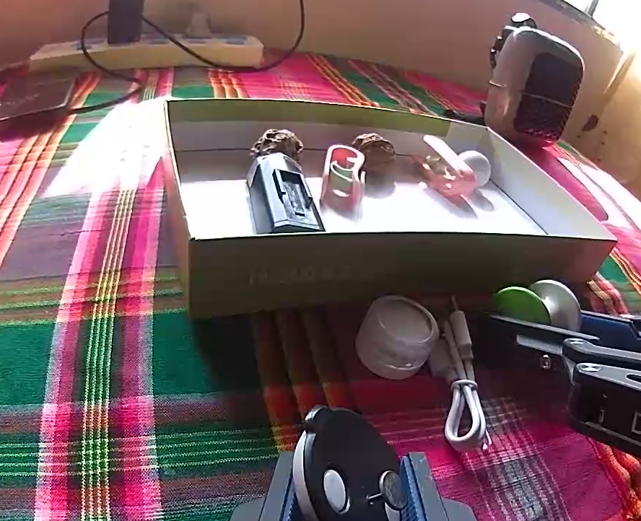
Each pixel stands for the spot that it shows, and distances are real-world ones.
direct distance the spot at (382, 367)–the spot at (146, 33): 48 cm
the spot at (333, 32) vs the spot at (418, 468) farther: the spot at (333, 32)
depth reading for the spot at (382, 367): 15 cm
